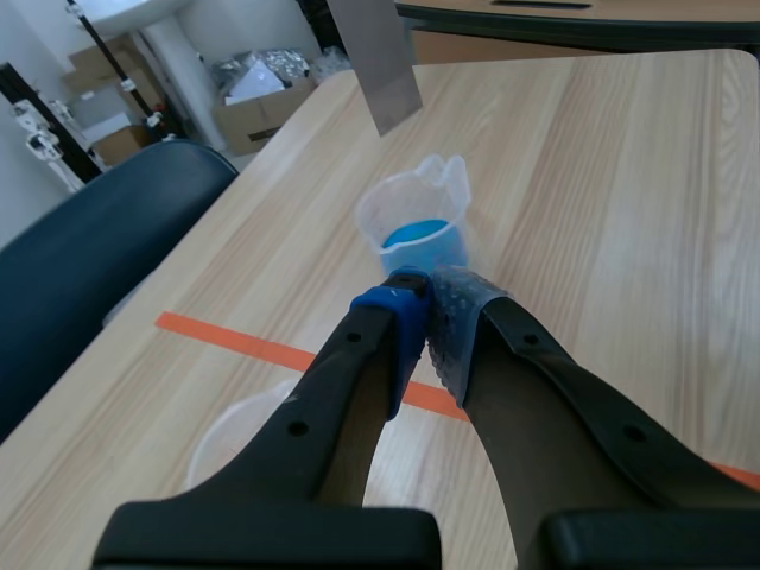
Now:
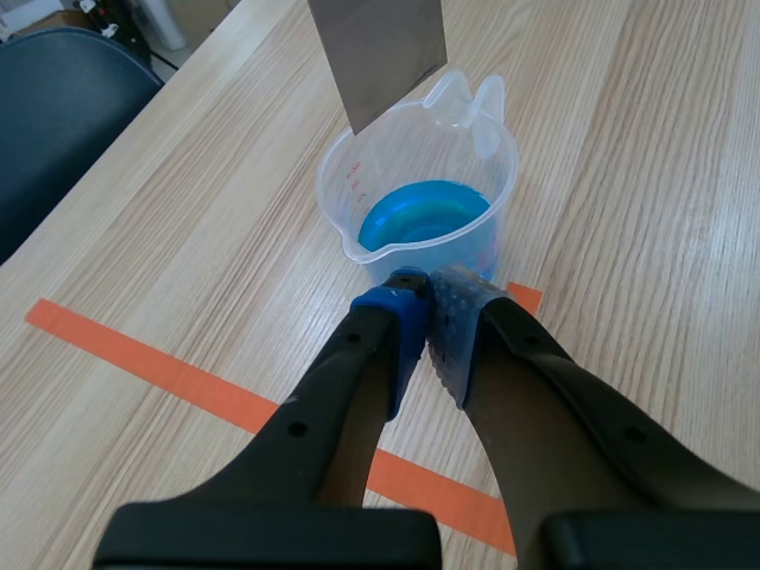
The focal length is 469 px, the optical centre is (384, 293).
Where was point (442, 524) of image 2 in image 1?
[435, 412]
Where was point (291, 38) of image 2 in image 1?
[329, 139]
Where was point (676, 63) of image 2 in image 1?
[584, 144]
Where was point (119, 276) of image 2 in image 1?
[218, 294]
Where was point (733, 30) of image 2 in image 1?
[620, 123]
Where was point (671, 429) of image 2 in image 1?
[571, 350]
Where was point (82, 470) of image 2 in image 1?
[204, 407]
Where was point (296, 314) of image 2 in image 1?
[340, 307]
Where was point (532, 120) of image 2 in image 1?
[492, 183]
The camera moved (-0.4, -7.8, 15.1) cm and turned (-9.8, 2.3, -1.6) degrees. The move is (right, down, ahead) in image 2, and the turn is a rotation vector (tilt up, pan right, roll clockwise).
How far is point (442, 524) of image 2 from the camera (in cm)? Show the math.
Same point in image 1: (435, 412)
Lens distortion: small
Corrected for the turn = (435, 412) rotated by (9.8, -2.3, 1.6) degrees = (413, 330)
Shift in y = 330 - 524 = -194 px
Pixels from centre = 330 - 293 = 37 px
Depth = (focal length × move down - pixels from centre × move ahead) / shift = (469 × (-7.8) - 37 × 15.1) / (-194) = (-3658.2 - 558.7) / (-194) = -4216.9 / (-194) = 21.7 cm
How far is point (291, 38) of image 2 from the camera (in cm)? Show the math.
Same point in image 1: (329, 139)
Lens distortion: small
Corrected for the turn = (329, 139) rotated by (9.8, -2.3, 1.6) degrees = (311, 41)
Shift in x = 311 - 291 = 20 px
Pixels from centre = 311 - 384 = -73 px
Depth = (focal length × move right - pixels from centre × move ahead) / shift = (469 × (-0.4) - (-73) × 15.1) / 20 = (-187.6 - (-1102.3)) / 20 = 914.7 / 20 = 45.7 cm
